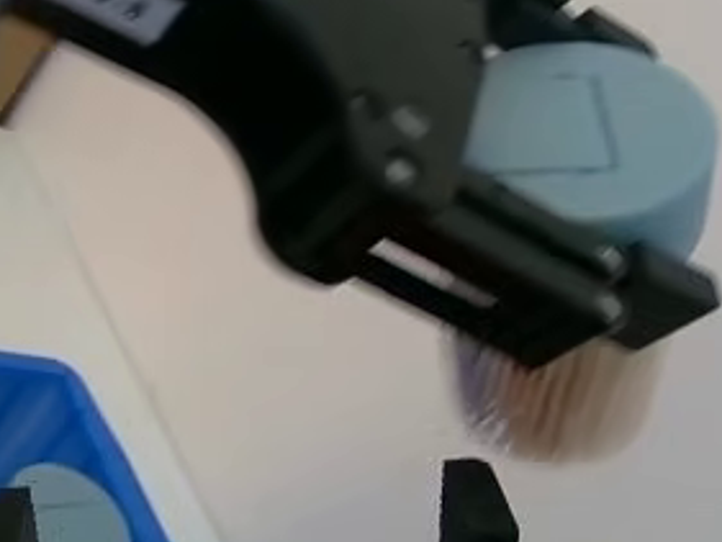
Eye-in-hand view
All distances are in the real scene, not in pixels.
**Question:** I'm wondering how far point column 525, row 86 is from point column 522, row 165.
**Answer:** approx. 0.9 in

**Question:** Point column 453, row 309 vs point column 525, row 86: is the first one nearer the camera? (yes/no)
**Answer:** yes

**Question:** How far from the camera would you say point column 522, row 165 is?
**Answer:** approx. 7.0 in

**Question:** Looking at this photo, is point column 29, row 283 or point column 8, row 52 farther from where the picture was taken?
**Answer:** point column 8, row 52

